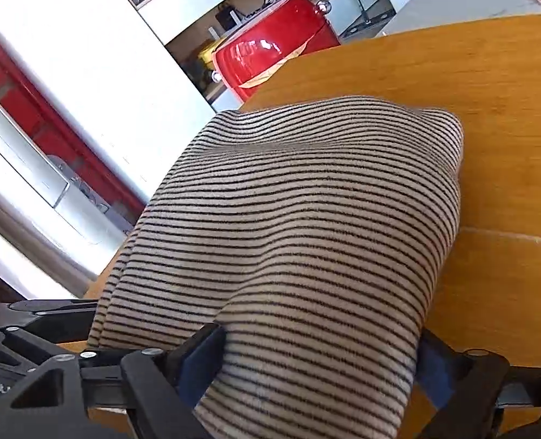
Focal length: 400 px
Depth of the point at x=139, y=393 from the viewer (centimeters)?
7.2 centimeters.

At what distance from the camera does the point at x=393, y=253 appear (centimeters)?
12.4 centimeters.

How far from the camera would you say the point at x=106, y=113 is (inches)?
58.5 inches.

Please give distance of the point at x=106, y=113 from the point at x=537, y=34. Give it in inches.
60.3 inches.

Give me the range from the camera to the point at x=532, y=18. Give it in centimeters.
28.3 centimeters.

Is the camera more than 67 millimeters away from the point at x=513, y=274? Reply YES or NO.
YES.

